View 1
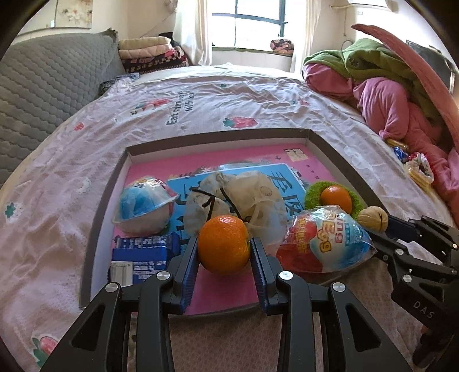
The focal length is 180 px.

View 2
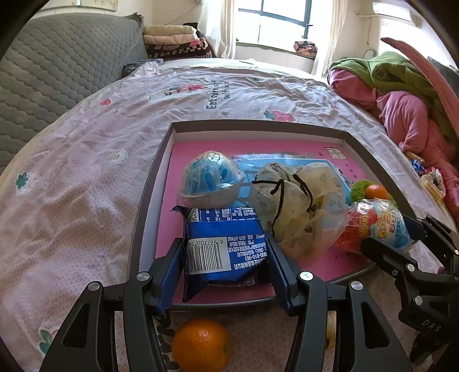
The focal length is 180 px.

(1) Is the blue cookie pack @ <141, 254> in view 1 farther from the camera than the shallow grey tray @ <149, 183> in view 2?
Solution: No
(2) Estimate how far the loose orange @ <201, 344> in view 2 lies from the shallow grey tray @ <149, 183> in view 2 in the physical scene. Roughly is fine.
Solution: 13 centimeters
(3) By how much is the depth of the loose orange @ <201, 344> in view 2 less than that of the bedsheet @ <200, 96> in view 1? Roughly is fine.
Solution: 38 centimeters
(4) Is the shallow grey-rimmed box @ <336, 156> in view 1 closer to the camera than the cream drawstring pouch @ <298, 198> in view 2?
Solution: No
